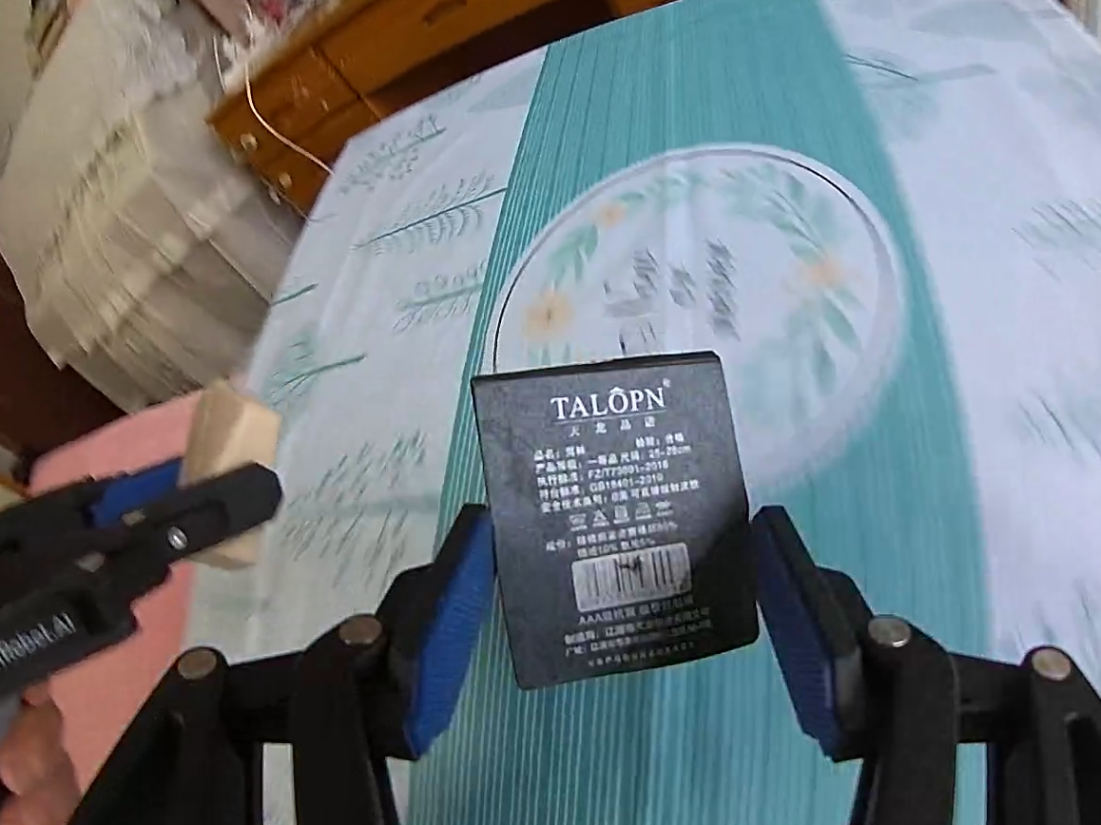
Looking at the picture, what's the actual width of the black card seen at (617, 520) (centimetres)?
Just about 5 centimetres.

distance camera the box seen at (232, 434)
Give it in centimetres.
The box seen at (232, 434) sits about 14 centimetres away.

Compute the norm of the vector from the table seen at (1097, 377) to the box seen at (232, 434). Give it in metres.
Around 0.30 metres, point to point.

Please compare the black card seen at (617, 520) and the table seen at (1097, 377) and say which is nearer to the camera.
The black card is closer to the camera.

